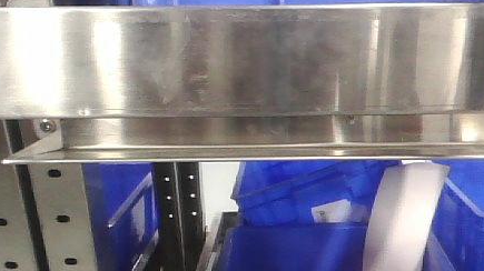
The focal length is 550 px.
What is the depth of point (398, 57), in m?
0.343
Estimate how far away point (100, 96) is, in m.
0.350
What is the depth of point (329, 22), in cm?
33.9
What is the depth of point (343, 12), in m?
0.338
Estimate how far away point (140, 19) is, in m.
0.339
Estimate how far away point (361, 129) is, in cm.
38.5
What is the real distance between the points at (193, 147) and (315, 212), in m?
0.635
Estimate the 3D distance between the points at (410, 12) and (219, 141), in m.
0.155
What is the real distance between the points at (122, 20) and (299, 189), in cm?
67.0
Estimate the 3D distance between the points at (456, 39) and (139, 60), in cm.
19.9
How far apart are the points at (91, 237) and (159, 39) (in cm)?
27.9
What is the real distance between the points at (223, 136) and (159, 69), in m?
0.069
